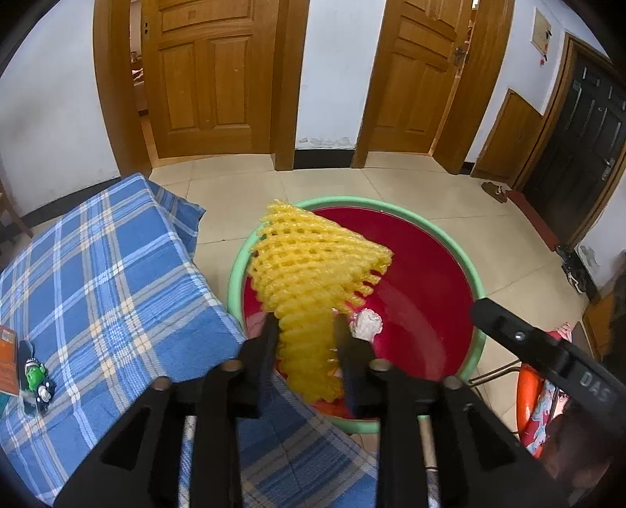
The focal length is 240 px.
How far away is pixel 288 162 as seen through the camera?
123.3 cm

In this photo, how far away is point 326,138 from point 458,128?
107.0 cm

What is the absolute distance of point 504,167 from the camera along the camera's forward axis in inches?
61.28

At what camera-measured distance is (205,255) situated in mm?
887

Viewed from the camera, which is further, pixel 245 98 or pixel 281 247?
pixel 245 98

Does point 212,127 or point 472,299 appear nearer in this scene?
point 472,299

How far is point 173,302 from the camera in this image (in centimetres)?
15.6

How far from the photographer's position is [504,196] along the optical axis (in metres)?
1.399

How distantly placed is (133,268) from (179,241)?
0.052 metres

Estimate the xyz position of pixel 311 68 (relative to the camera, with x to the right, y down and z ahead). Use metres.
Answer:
(0.005, -0.864, 0.840)

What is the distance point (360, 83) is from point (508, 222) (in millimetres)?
1412

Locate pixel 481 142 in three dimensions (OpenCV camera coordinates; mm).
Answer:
(1327, -904, 1357)

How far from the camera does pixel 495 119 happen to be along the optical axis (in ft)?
3.889

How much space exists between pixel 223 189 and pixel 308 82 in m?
0.677

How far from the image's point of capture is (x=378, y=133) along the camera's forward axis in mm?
1458

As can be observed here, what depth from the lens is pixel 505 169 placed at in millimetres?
1572

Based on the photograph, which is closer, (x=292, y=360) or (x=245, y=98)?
(x=292, y=360)

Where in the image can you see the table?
(98, 281)
